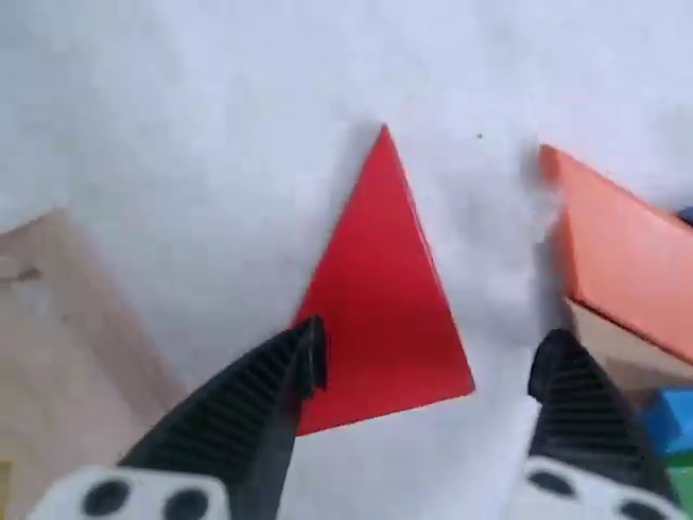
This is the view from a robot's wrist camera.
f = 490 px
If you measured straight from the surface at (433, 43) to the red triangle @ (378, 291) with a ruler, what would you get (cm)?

Approximately 5.6 cm

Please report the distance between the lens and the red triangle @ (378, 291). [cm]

Approximately 11.7 cm

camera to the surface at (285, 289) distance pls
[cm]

Approximately 12.2 cm

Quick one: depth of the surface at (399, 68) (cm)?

Approximately 10.1 cm

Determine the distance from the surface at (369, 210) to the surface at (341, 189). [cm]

Approximately 0.8 cm

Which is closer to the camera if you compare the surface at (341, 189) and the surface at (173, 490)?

The surface at (173, 490)

